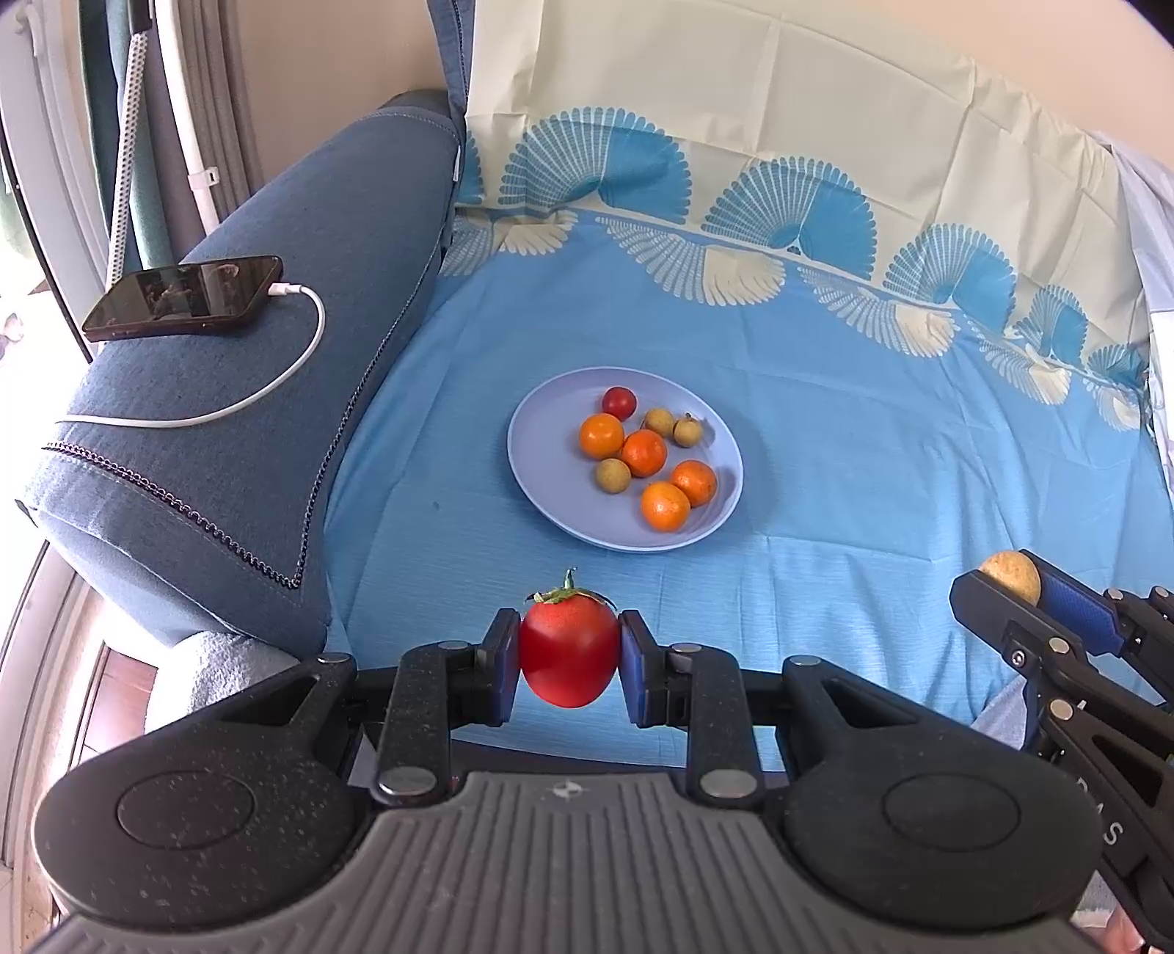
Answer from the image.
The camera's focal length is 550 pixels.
How is the dark phone positioned relative to the camera? Give its x, y, z in centimetres, where the axes are x right, y down, z forward.
=> (-24.7, -13.1, 28.7)
